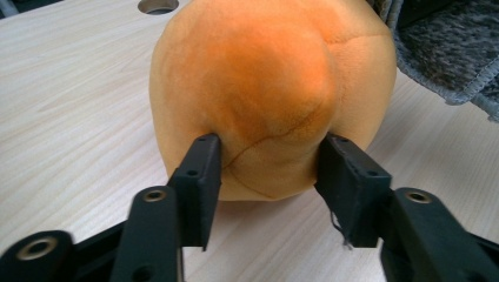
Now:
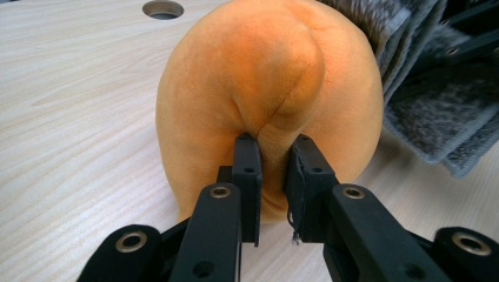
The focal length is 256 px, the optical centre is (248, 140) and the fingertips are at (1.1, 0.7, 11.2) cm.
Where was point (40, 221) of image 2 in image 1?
[52, 221]
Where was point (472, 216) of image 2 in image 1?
out of view
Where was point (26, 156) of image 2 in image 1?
[36, 160]
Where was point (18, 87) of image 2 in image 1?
[24, 95]
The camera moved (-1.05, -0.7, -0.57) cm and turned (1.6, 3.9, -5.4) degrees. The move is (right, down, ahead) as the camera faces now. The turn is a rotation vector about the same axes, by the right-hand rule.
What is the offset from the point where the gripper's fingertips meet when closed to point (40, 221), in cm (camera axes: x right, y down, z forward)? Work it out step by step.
Same point in image 1: (52, 221)
Lens distortion: small
Corrected for the turn = (52, 221) rotated by (-1.6, -3.9, 5.4) degrees = (13, 213)
Parallax in x = 13 − 40 = -27 px
Pixels from centre = 13 − 248 = -235 px
Depth = (focal length × move right − pixels from centre × move ahead) ÷ parallax = (256 × (-1.05) − (-235) × (-0.57)) ÷ (-27) = (-268.8 − 133.95) ÷ (-27) = -402.75 ÷ (-27) = 14.9 cm
Right of the camera = (x − centre x) × depth ÷ focal length = (40 − 248) × 14.9 ÷ 256 = -12.1 cm
Down from the camera = (y − centre y) × depth ÷ focal length = (221 − 140) × 14.9 ÷ 256 = 4.7 cm
Offset = (right, down, depth) − fingertips = (-12.1, 4.7, 14.9) − (1.1, 0.7, 11.2) = (-13.2, 4.0, 3.7) cm
Between the fingers? no
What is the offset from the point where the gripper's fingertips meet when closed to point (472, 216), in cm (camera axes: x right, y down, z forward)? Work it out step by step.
Same point in image 1: out of view, so can't triangulate
Depth by eye ≈ 20.2 cm
Right of the camera ≈ 17.9 cm
Down from the camera ≈ 6.1 cm
Offset = (right, down, depth) − fingertips = (17.9, 6.1, 20.2) − (1.1, 0.7, 11.2) = (16.8, 5.4, 9.0) cm
Between the fingers? no
